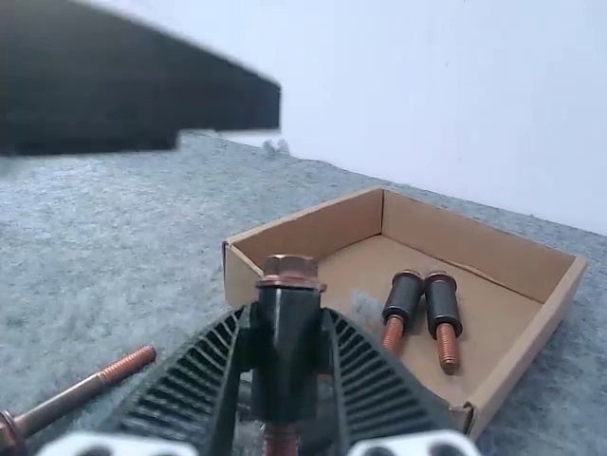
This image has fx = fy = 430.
1. What is the true 3D distance from the cardboard box @ [374, 233] to the bolt @ [446, 328], in meters? Round it.
0.11 m
2. Camera distance of the bolt @ [446, 328], in meters? Round it.
0.23 m
3. How far does the camera sit from the cardboard box, in meters? Round it.
0.33 m
